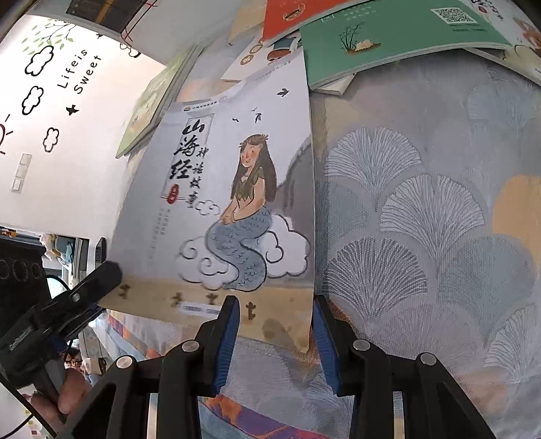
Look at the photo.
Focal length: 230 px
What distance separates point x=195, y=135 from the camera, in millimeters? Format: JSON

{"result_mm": 199}

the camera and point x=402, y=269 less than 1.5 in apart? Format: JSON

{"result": false}

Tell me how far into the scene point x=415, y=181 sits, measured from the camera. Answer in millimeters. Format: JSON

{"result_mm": 93}

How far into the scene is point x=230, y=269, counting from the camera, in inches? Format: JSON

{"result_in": 5.3}

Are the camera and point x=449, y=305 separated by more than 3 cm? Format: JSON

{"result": true}

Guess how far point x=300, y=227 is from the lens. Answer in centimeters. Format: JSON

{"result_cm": 12.3}

